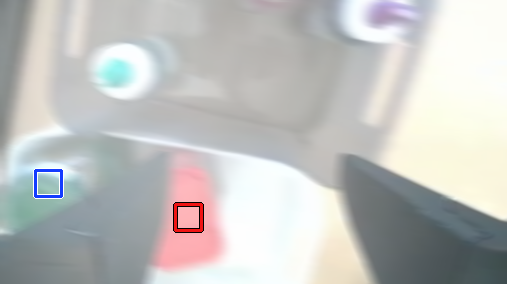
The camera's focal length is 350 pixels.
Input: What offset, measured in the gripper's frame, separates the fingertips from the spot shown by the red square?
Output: You'd move 3.1 centimetres to the left, 7.7 centimetres down and 7.6 centimetres forward.
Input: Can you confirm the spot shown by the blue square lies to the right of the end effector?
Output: no
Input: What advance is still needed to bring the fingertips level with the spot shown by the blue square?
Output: Around 5.7 centimetres to go.
